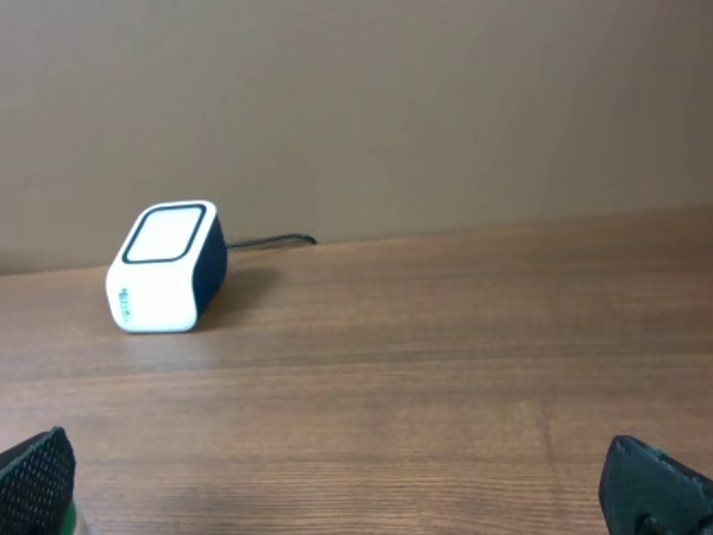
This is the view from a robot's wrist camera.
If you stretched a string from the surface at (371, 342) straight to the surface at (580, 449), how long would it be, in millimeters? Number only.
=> 179
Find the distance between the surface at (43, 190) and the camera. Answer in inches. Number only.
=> 25.3
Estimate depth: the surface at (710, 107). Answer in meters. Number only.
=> 0.543
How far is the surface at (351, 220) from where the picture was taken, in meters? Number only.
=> 0.632
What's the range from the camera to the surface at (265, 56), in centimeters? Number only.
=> 55.1
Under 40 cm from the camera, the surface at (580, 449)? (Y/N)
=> Y.
